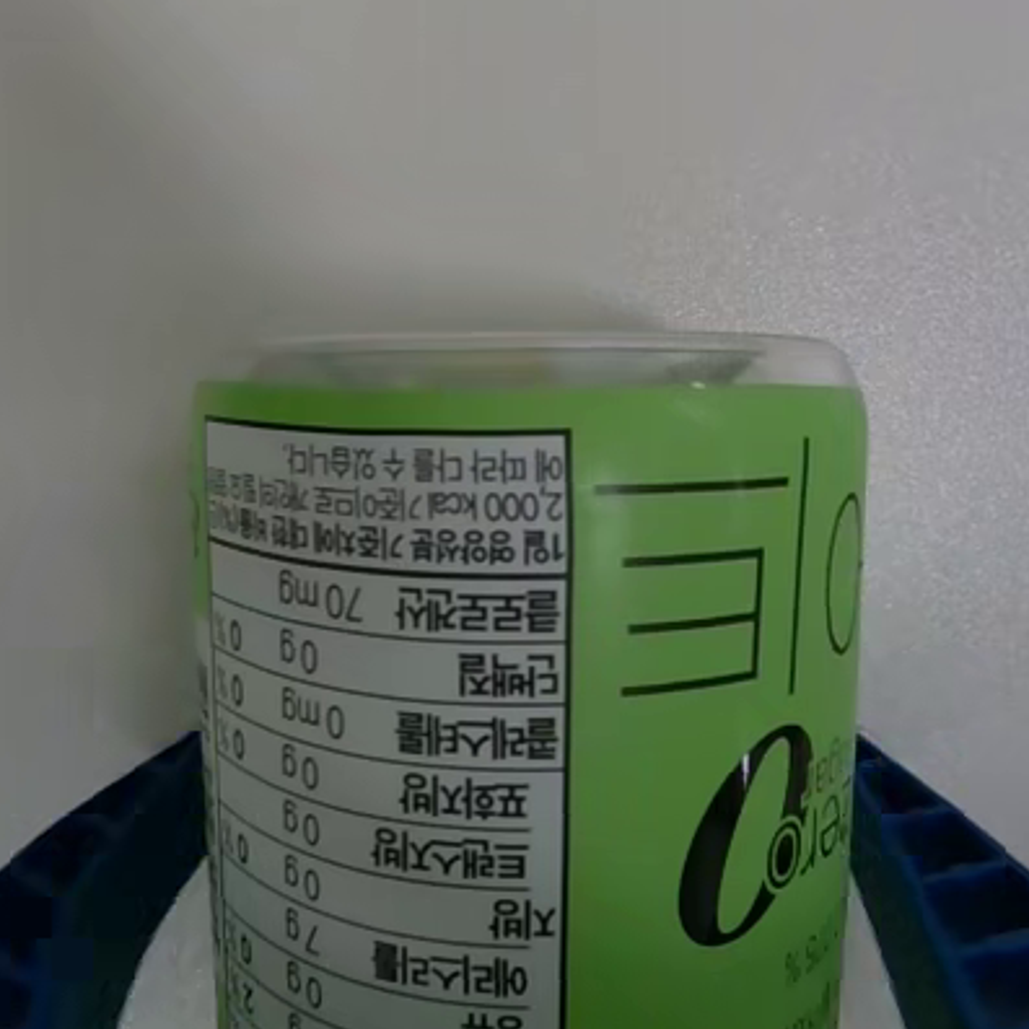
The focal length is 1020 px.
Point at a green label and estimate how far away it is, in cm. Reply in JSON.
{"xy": [522, 822], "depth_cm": 7.3}
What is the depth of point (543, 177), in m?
0.13
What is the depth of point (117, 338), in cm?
12.9
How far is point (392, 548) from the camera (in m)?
0.07
